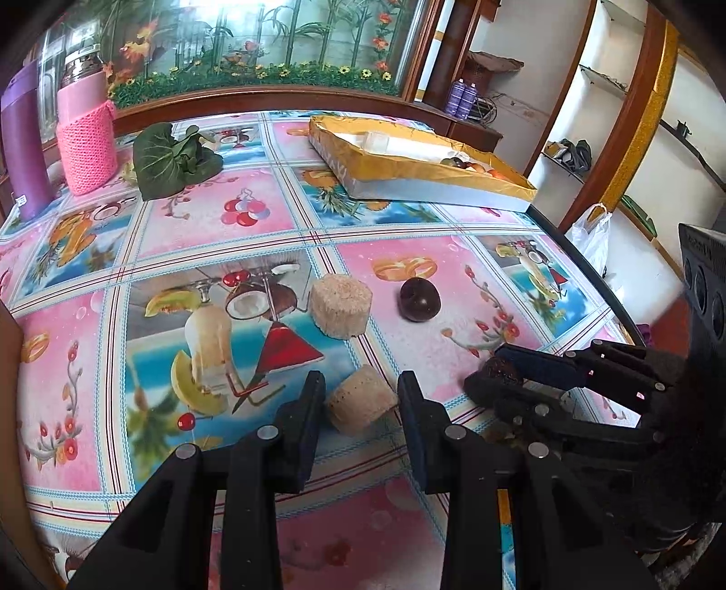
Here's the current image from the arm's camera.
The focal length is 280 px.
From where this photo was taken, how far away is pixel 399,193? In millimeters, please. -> Pixel 399,193 sits about 255 millimeters away.
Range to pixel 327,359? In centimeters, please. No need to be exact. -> I'd estimate 14 centimeters.
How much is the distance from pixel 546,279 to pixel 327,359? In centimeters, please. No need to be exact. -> Best guess: 24 centimeters.
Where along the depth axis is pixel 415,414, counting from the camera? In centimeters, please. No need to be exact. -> Roughly 9 centimeters from the viewpoint.
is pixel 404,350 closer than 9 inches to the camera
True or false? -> true
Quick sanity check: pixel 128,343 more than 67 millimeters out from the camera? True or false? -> true
